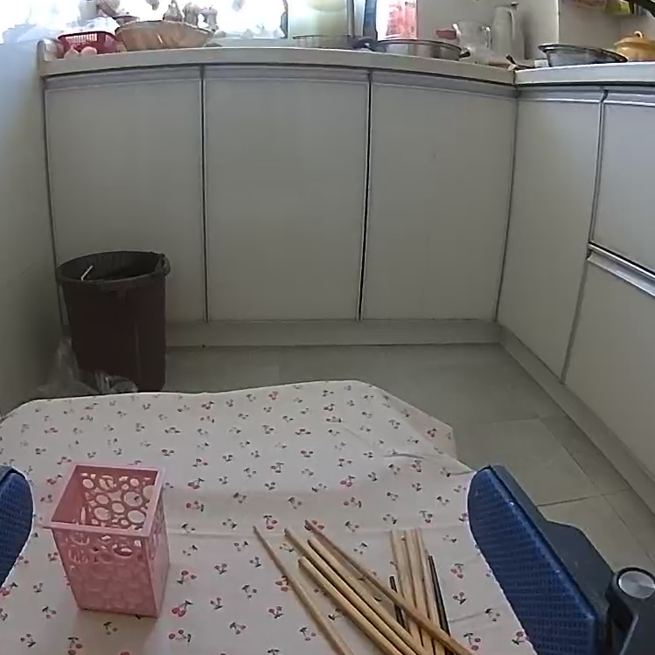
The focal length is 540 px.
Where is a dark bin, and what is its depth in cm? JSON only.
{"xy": [114, 294], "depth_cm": 109.5}
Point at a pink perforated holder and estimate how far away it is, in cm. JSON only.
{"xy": [109, 559], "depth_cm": 35.3}
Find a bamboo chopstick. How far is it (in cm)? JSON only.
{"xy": [439, 633], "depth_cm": 33.8}
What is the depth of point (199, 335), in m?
1.449
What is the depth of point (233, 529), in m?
0.477
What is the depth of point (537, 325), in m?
1.198
